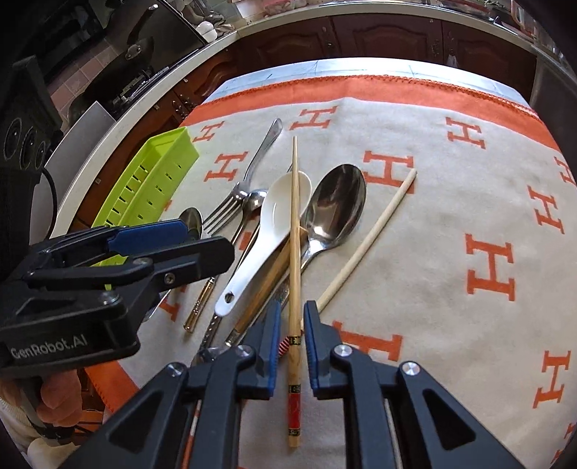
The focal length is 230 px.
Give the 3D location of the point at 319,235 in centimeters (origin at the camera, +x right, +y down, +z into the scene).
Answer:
(2.1, 0.0, 15.0)

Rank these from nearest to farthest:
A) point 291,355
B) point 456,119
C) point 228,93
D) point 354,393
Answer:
point 354,393 < point 291,355 < point 456,119 < point 228,93

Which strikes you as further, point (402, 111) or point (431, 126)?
point (402, 111)

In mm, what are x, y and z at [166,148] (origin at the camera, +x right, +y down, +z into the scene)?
(-192, -139, 298)

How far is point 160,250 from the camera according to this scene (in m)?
0.086

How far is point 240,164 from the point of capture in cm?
23.5

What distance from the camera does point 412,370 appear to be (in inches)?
2.30

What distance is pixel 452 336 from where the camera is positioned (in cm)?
9.9

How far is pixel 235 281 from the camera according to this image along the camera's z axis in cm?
14.3

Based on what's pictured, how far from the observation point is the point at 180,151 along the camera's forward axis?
0.815 ft

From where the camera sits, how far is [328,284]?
0.467 ft

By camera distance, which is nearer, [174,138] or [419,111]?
[419,111]

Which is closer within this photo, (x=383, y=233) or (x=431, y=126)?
(x=383, y=233)

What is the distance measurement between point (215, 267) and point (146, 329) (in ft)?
0.474

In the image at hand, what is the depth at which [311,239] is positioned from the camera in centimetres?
15.2

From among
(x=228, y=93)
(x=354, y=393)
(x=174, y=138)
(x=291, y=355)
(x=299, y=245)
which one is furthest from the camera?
(x=228, y=93)

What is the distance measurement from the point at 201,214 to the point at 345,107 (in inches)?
7.94

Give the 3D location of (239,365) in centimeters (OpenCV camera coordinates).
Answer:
(-1.7, 4.5, 6.7)

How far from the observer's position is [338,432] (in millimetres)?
92

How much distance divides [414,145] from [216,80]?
27.42 inches

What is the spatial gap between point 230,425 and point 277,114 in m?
0.306

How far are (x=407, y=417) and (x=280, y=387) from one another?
0.096 m

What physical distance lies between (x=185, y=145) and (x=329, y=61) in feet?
1.034
